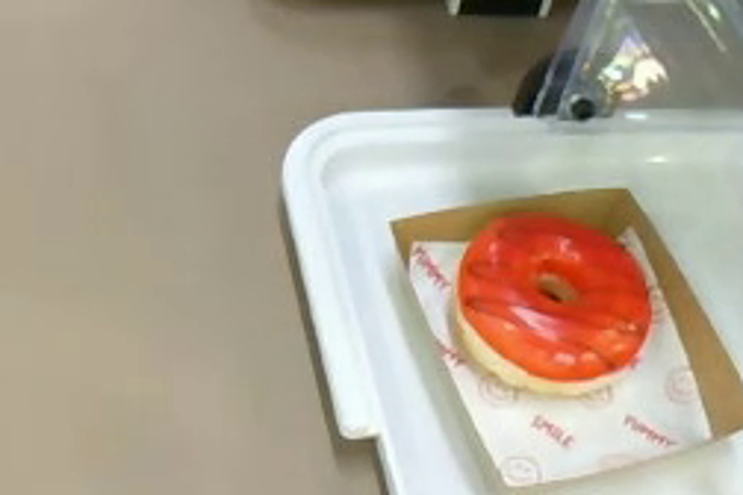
(1) If the red-glazed donut were shoved to the left across the picture, would it head toward the middle or the edge?
Solution: the middle
(2) To look directly at the red-glazed donut, should a person facing the camera head-on turn right or left?
Solution: left
